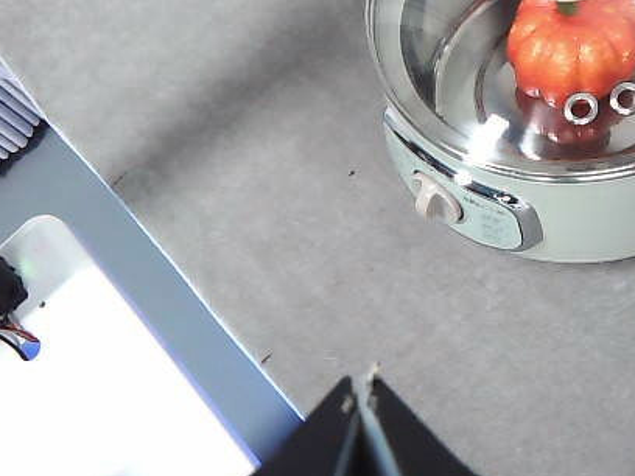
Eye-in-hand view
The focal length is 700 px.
depth at pixel 19,75 (metres)	0.719
pixel 554,175 range from camera (metres)	0.355
pixel 341,47 vs the pumpkin near 575,44 farther	pixel 341,47
shallower of pixel 360,414 and pixel 548,181	pixel 360,414
